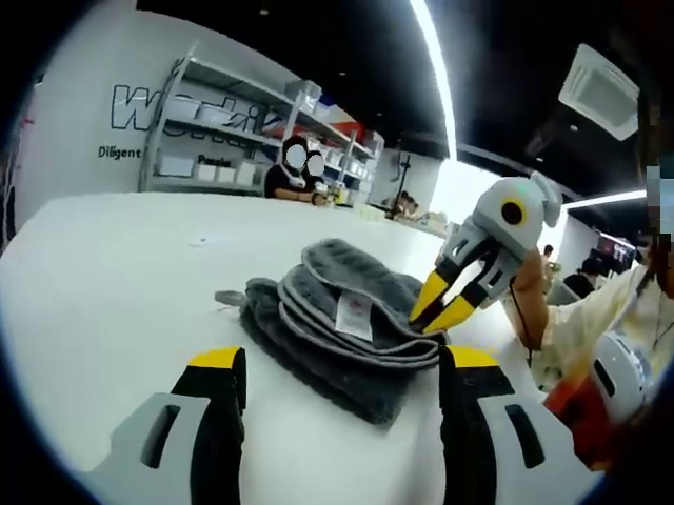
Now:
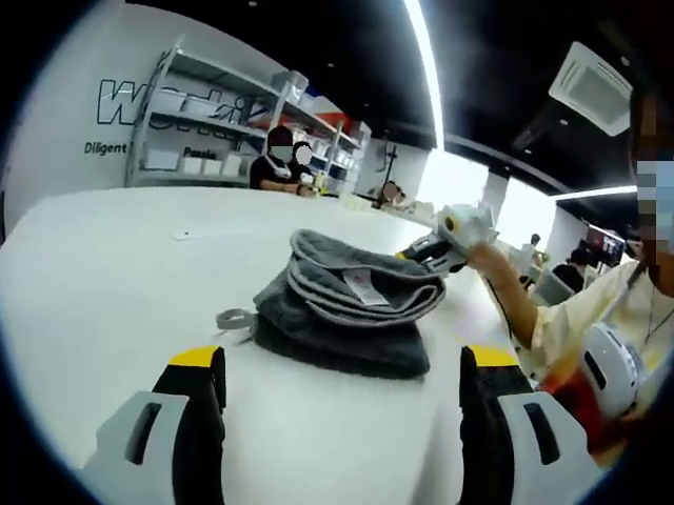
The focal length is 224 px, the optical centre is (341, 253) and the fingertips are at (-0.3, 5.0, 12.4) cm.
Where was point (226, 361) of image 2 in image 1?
[247, 362]
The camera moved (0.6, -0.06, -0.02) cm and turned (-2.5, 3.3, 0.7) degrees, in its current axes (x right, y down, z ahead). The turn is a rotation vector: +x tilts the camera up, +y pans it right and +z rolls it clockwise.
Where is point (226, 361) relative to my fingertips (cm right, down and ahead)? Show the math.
Same point in image 1: (247, 362)
Lens distortion: too large to triangulate
Depth ≈ 14.5 cm
Right of the camera ≈ -9.0 cm
Down from the camera ≈ 8.5 cm
Offset = (right, down, depth) − fingertips = (-9.0, 8.5, 14.5) − (-0.3, 5.0, 12.4) = (-8.7, 3.5, 2.1) cm
If I closed now, would that point be between the fingertips? no
